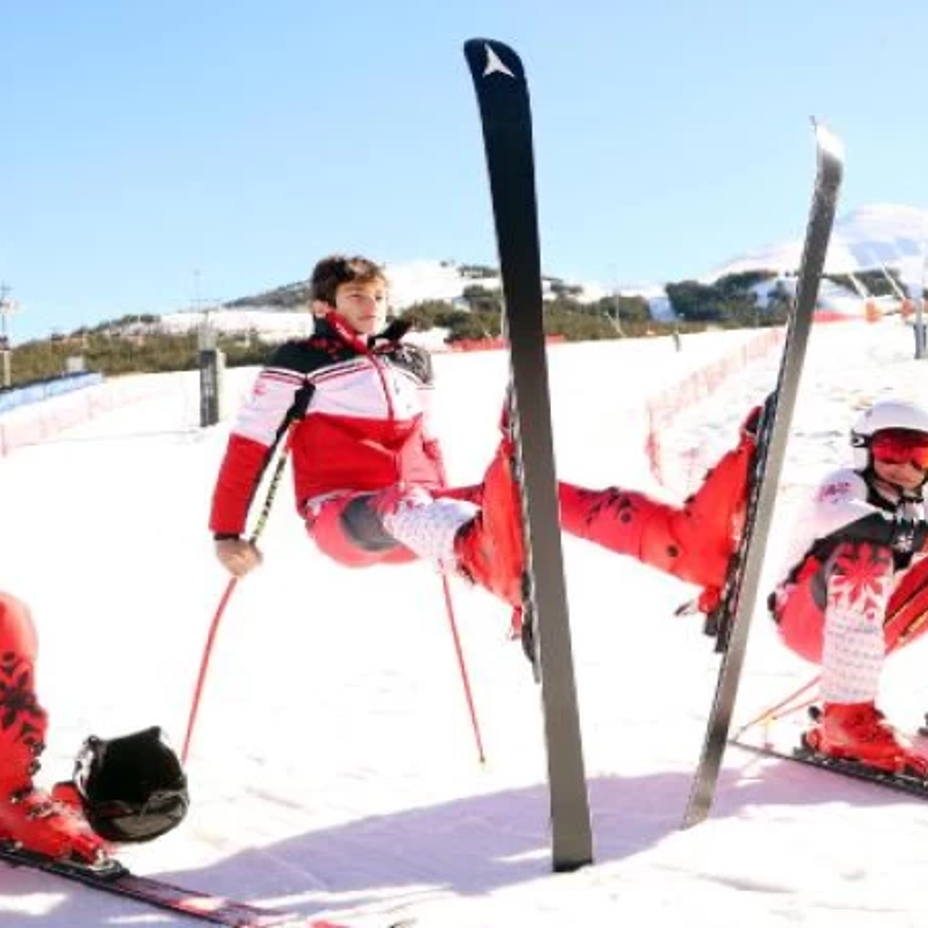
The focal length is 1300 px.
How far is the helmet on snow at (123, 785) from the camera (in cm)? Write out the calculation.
Endpoints: (71, 781), (188, 781)
Actual size ≈ 29.6 cm
Apparent size = 188 − 71 = 117 px
Depth = focal length × actual size ÷ apparent size = 1300 × 29.6 ÷ 117 = 328.9 cm
